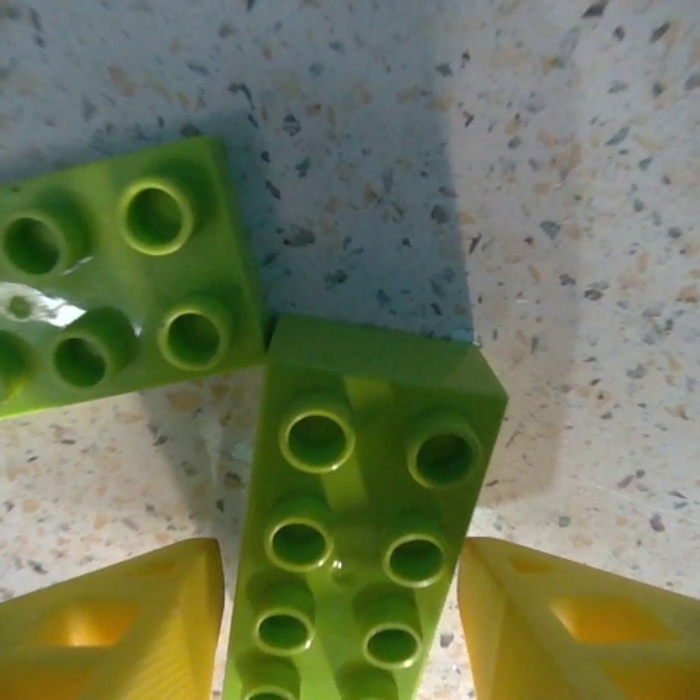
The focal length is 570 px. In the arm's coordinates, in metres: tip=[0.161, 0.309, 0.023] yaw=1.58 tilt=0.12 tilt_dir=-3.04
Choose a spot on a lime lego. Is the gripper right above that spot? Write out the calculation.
Lime lego: pixel (366, 483)
Going straight down, the gripper lands at: (340, 567)
Error right in the picture ≈ 0.003 m
Error up in the picture ≈ 0.022 m
Picture right, in the arm's axes = (cos(yaw), sin(yaw)) = (cos(1.58), sin(1.58)) = (-0.009, 1.000)
Picture up, in the arm's axes = (-sin(yaw), cos(yaw)) = (-1.000, -0.009)
Move = error right × picture right + error up × picture up = 0.003 × (-0.009, 1.000) + 0.022 × (-1.000, -0.009) = (-0.022, 0.003) m
Goal = tip + move = (0.161, 0.309) + (-0.022, 0.003) = (0.139, 0.312) m
Distance to move = √((-0.022)² + 0.003²) = 0.022 m
Lined up (within 0.02 m)? 0.022 ≥ 0.02, so no
